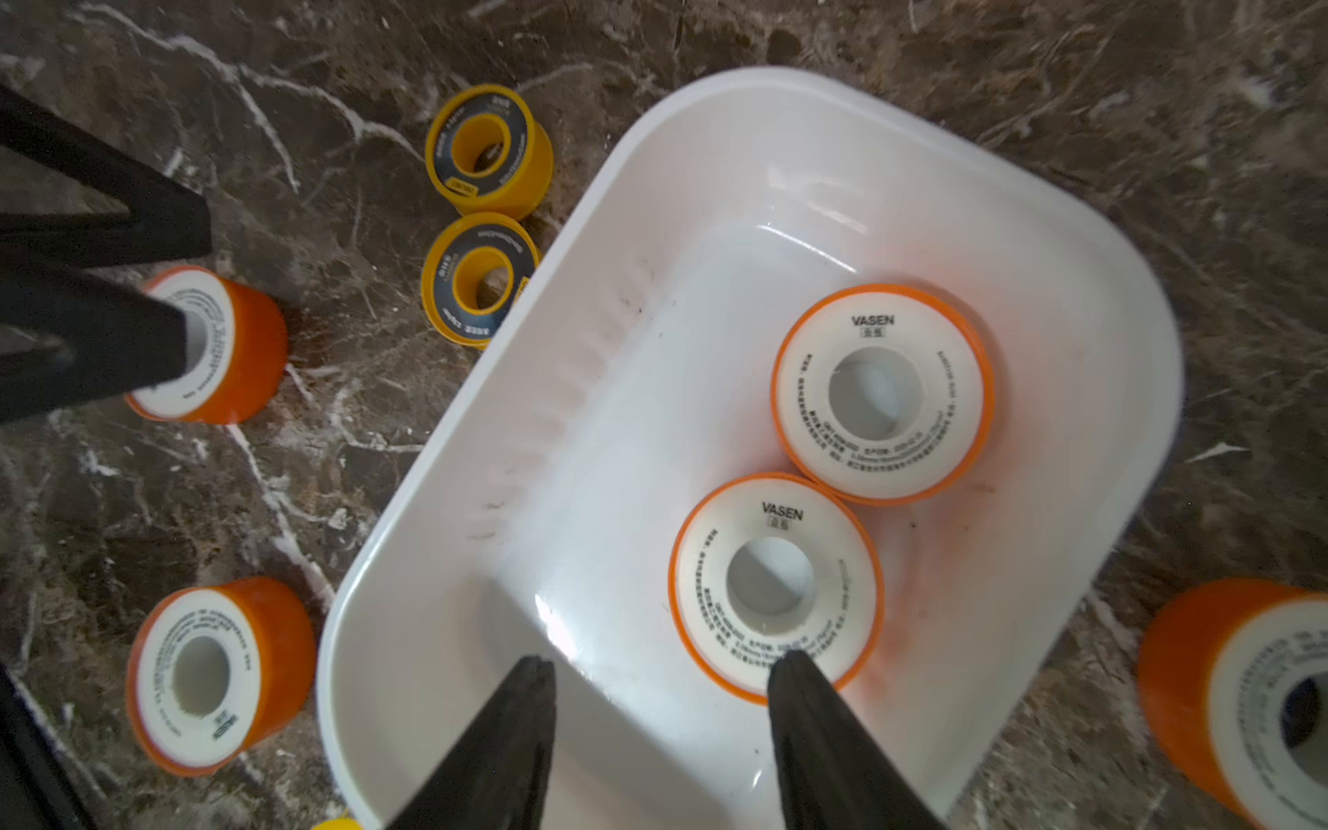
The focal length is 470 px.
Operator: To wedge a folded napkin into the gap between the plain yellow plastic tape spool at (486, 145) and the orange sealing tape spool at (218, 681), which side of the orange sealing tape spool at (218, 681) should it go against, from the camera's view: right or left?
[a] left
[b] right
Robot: [b] right
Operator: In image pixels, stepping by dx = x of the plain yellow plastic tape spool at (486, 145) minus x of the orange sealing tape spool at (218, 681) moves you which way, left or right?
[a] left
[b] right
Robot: [b] right
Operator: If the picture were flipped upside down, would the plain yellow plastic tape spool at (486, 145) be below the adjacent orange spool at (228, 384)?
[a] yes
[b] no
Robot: [a] yes
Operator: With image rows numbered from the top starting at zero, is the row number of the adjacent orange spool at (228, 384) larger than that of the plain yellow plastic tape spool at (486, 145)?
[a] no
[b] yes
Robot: [b] yes
